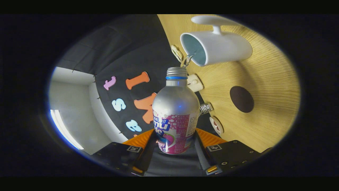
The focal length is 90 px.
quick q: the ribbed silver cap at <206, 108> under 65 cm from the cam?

Yes.

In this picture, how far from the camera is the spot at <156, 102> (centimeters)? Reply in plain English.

The spot at <156, 102> has a depth from the camera of 10.6 cm.

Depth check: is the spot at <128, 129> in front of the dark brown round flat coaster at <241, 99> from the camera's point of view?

No.

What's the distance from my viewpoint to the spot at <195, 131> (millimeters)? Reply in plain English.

In this image, the depth of the spot at <195, 131> is roughly 130 mm.

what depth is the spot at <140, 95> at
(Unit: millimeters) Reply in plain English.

The camera sees the spot at <140, 95> at a depth of 859 mm.

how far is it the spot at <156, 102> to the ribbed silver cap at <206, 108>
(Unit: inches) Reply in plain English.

distance from the spot at <156, 102> to the ribbed silver cap at <206, 108> is roughly 17.9 in

